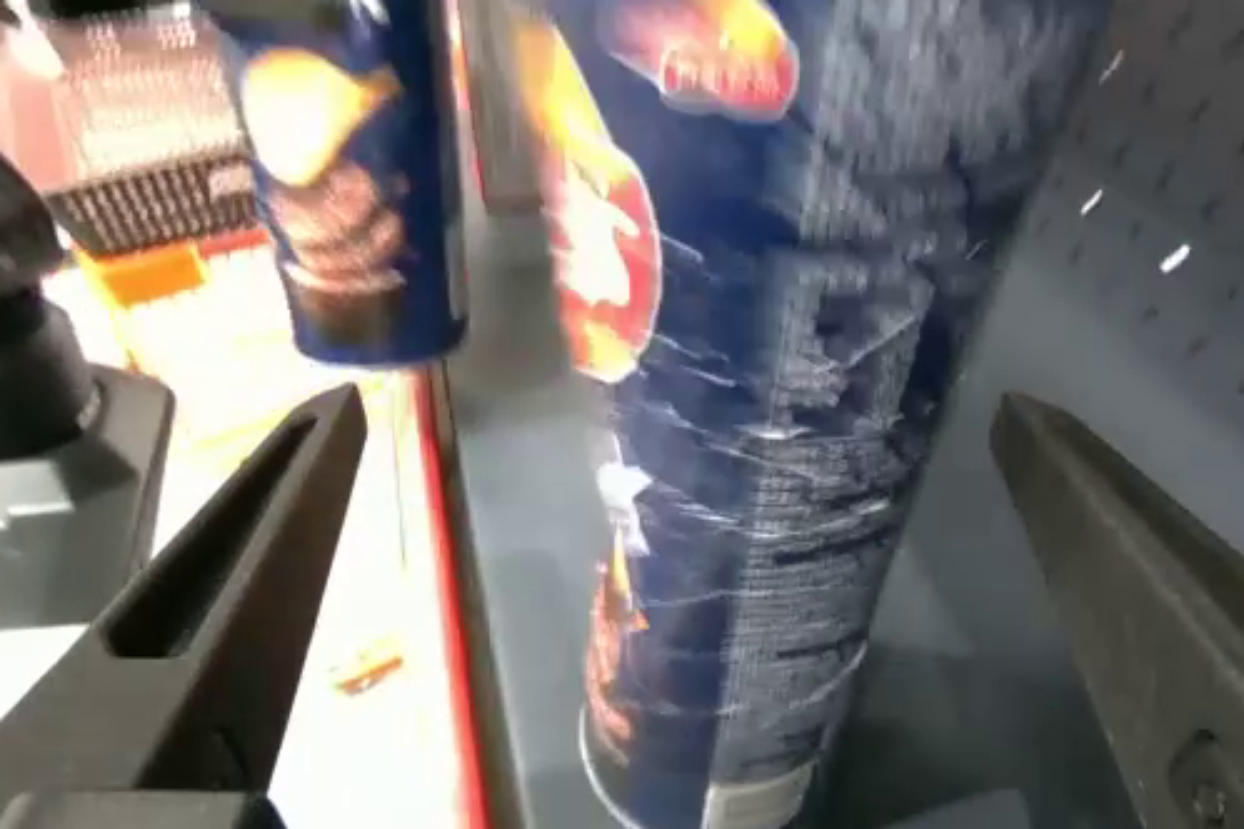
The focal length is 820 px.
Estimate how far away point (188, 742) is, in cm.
7.1
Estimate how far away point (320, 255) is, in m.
0.277
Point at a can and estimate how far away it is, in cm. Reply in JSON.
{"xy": [338, 76], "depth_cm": 24.3}
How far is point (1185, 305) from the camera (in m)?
0.326
